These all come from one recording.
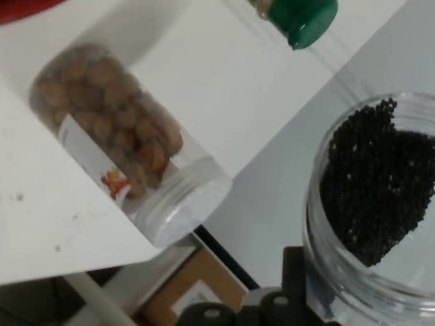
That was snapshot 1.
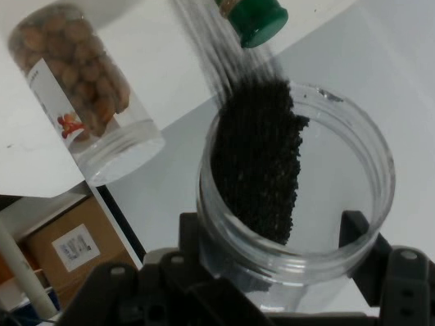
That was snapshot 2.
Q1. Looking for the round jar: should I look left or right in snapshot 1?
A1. Left

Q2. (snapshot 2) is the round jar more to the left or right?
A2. Left

